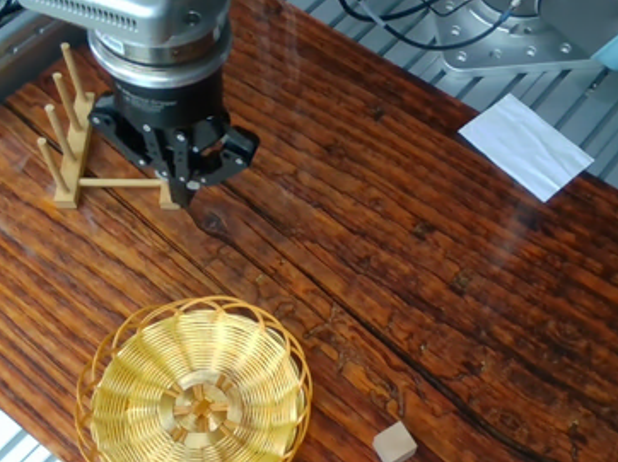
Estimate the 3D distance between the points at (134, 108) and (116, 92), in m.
0.018
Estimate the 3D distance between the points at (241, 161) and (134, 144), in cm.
9.0
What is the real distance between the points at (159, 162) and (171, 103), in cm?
10.4
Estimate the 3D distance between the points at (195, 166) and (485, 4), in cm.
54.7
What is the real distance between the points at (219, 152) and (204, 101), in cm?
8.6
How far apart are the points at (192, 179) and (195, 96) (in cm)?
11.1
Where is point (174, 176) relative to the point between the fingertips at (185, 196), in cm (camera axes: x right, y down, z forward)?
-0.1, -1.4, -3.4
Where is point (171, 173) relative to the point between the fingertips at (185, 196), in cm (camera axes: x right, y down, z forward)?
-0.1, -1.6, -4.5
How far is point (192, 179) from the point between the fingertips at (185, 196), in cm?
4.8
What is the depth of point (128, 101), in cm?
51.6
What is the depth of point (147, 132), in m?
0.565
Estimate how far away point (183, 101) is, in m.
0.512
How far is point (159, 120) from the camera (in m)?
0.522
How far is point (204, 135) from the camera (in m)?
0.564
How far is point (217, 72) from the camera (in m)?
0.522
